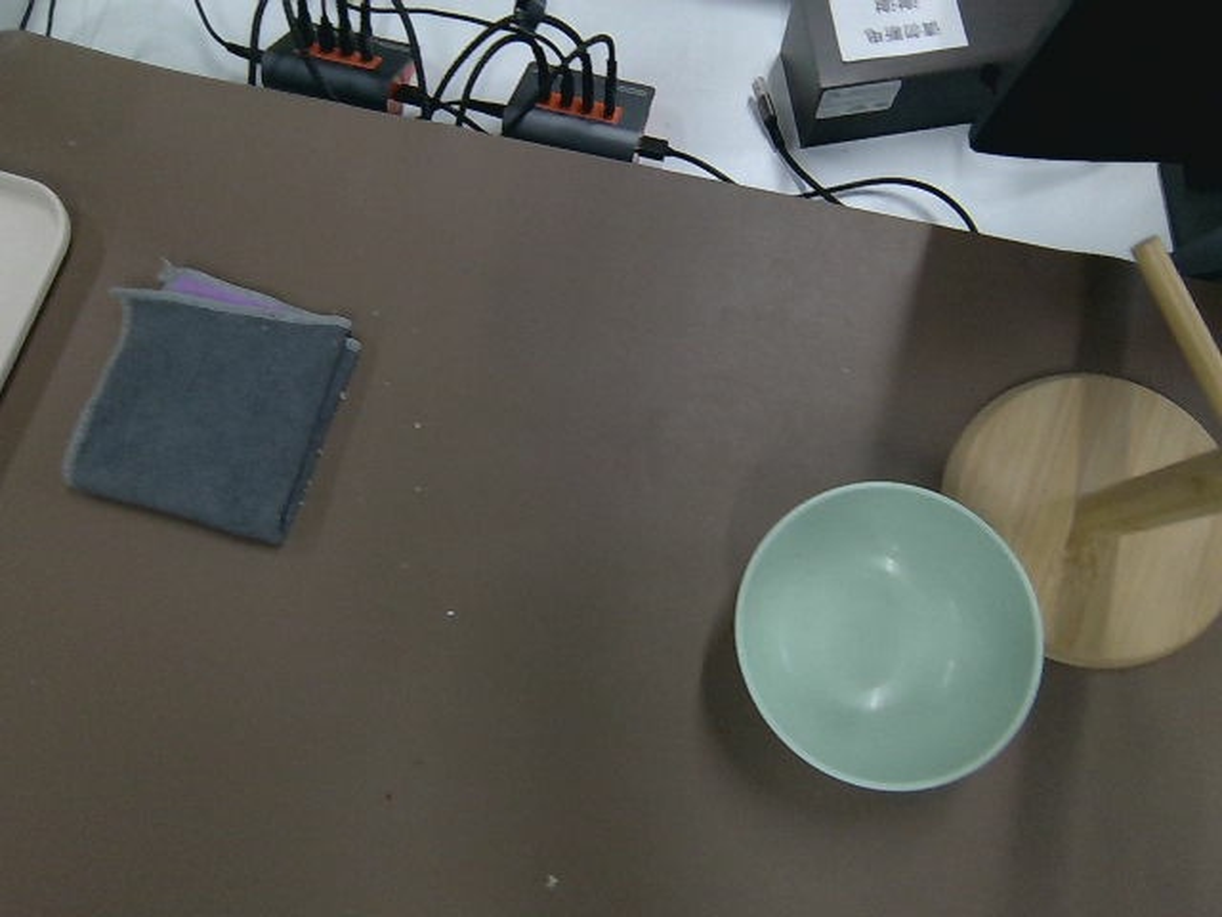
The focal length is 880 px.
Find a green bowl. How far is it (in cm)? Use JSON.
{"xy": [888, 635], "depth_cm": 43.4}
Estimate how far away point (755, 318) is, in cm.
48.6
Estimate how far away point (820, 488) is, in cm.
46.3
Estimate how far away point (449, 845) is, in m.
0.427
